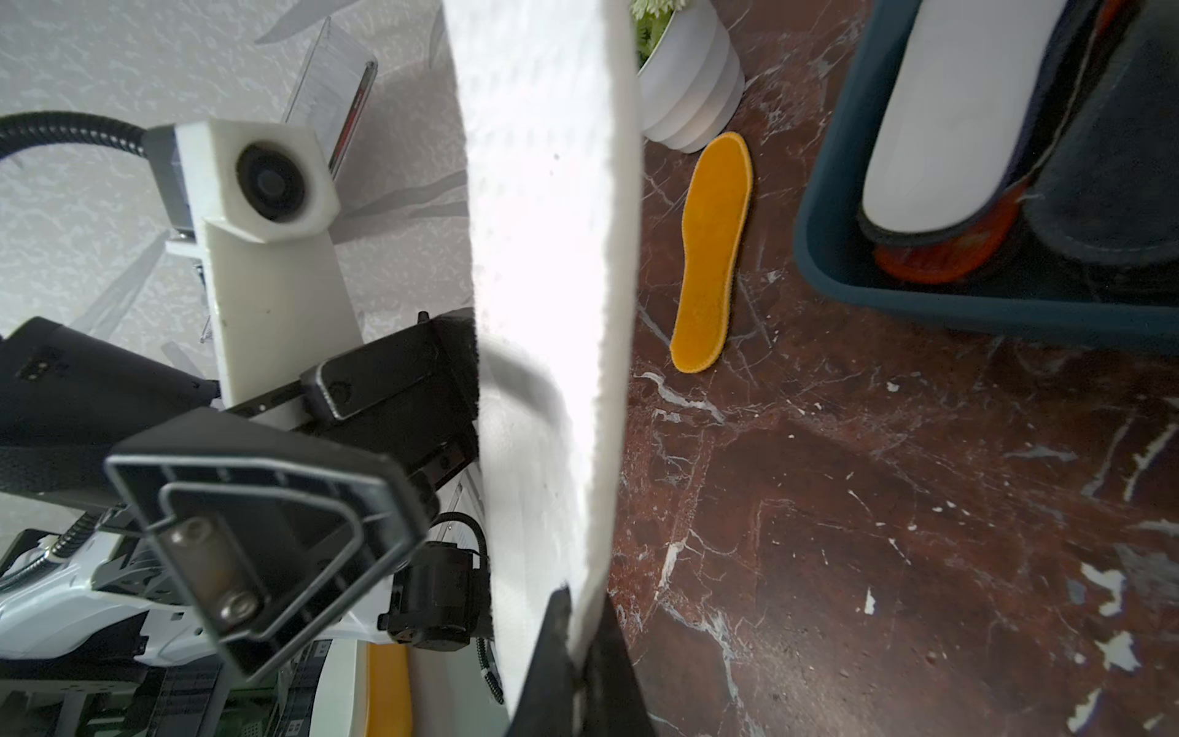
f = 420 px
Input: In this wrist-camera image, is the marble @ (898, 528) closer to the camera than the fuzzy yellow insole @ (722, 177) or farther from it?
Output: Closer
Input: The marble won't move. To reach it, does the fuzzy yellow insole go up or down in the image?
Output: Down
